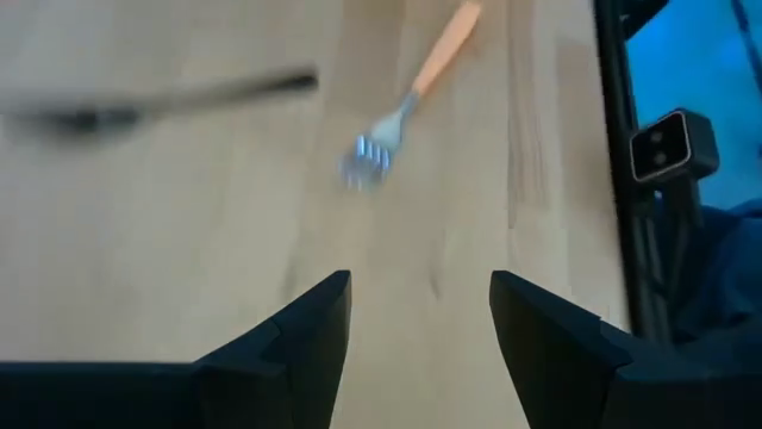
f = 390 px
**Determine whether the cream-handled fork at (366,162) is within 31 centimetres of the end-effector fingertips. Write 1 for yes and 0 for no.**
1

